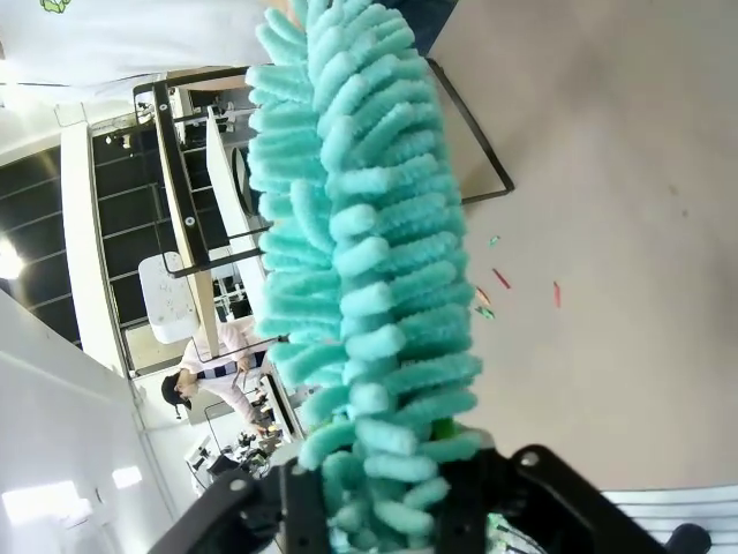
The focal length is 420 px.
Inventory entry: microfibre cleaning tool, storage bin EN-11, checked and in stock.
Give me the depth of the point at 103,266. [inches]
208.5
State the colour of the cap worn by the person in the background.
The person's cap is black.
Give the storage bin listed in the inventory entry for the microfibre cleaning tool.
The storage bin listed is EN-11.
What's the depth to the point at 49,436 in inches?
89.5
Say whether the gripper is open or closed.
Closed around an object
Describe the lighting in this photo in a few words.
Bright indoor lighting
Measure the straight-line distance from the point at 527,289 to the duster at 369,255. [inches]
16.0
